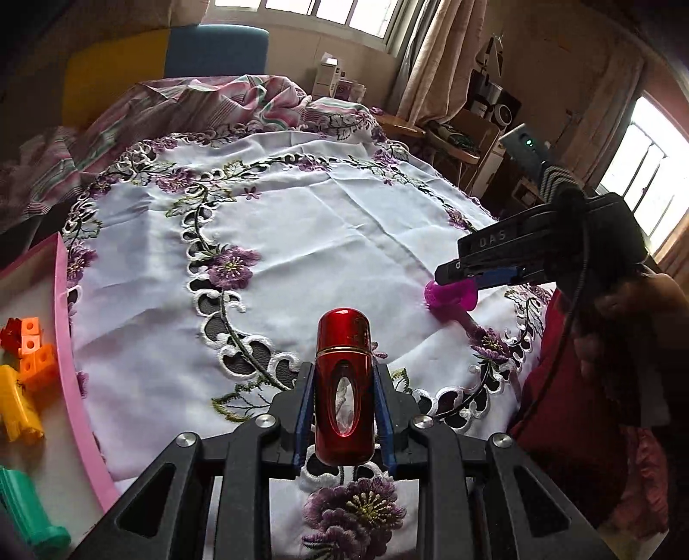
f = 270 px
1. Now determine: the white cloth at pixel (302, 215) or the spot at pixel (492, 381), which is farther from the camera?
The white cloth at pixel (302, 215).
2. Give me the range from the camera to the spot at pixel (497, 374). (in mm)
225 millimeters.
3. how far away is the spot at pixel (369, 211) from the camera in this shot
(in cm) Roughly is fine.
36 centimeters.
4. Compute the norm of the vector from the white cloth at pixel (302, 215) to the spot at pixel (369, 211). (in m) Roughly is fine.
0.10 meters.
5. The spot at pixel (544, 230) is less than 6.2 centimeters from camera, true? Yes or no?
No.
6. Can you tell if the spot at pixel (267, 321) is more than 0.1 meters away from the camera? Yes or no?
Yes.
